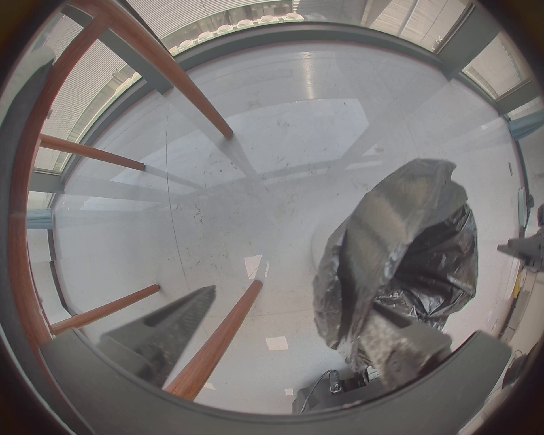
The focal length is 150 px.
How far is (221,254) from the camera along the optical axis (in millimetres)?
383

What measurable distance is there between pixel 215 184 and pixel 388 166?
1.606ft

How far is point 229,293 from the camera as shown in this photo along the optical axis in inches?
15.09

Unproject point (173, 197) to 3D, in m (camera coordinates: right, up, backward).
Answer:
(-0.300, 0.062, -0.396)

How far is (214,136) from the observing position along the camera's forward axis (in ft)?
1.242

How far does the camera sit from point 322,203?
1.172 feet

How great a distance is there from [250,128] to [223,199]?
21.1cm

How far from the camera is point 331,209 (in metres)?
0.355

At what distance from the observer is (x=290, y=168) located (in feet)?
1.189

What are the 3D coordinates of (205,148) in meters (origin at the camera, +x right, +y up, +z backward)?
(-0.192, 0.202, -0.382)

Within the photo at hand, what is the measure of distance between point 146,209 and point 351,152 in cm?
66.7

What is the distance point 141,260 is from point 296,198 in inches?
23.04

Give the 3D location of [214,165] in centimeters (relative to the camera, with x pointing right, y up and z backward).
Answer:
(-15.9, 14.5, -38.1)

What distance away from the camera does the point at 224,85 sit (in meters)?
0.371

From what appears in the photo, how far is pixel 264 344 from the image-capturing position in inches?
14.85

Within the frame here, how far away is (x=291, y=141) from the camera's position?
360mm

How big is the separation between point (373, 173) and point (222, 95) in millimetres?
513

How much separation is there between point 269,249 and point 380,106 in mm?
561
